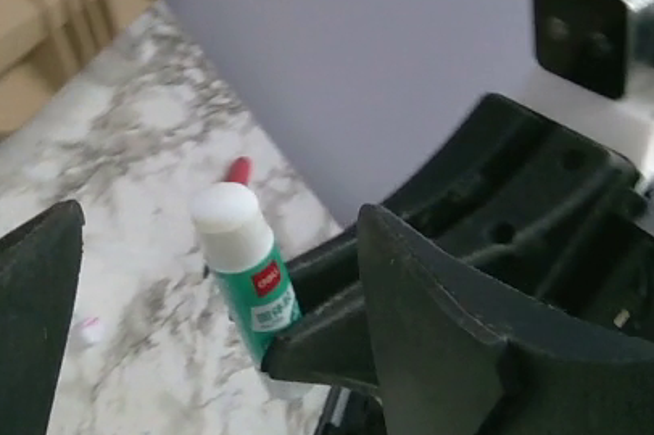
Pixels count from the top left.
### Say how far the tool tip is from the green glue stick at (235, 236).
1.4 centimetres

